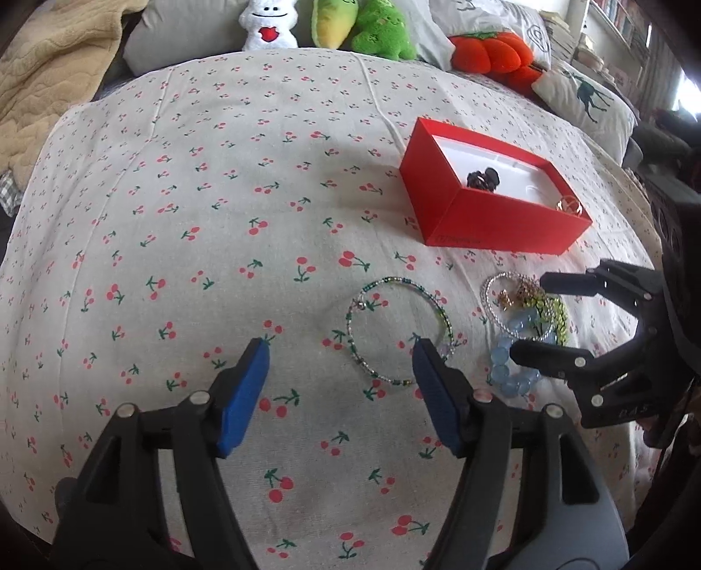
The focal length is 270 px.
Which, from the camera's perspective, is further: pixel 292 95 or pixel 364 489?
pixel 292 95

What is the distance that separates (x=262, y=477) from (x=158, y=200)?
203 millimetres

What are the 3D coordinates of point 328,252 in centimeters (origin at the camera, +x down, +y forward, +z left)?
(-1.4, 16.0, 0.6)

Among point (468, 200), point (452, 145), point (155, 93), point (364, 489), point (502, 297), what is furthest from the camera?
point (155, 93)

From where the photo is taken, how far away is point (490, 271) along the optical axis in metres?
0.181

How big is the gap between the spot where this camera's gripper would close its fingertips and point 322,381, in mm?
20

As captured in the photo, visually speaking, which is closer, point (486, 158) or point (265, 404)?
point (265, 404)

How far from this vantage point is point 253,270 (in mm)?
147

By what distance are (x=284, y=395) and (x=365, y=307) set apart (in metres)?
0.063

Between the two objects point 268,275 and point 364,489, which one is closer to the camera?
point 364,489

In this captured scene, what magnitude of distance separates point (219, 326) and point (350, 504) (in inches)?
4.32

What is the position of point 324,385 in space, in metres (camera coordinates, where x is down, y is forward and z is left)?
(0.052, 0.121, 0.007)

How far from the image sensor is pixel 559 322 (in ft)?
0.519

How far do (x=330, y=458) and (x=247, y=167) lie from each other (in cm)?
21.2

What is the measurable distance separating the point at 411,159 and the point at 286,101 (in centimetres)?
18.4

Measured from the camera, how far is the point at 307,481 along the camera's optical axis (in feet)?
0.313

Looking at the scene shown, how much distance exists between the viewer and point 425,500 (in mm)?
90

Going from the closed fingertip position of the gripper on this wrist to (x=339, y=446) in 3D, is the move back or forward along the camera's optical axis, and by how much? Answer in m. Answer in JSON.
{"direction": "back", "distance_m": 0.024}

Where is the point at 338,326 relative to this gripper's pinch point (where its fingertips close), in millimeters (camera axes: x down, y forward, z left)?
(-9, 7, 0)

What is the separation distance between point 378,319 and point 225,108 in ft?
0.971

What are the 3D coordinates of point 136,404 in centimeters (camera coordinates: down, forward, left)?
(6.7, 9.9, 10.5)

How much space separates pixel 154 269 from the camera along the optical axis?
14.0 centimetres

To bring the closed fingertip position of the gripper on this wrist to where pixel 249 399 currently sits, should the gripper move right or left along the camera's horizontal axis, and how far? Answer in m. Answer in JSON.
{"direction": "left", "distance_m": 0.032}

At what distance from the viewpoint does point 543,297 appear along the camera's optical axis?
16.5 cm

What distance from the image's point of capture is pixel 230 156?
0.678 ft

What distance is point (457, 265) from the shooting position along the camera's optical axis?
0.579ft

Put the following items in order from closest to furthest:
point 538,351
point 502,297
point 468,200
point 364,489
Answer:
point 364,489, point 538,351, point 468,200, point 502,297
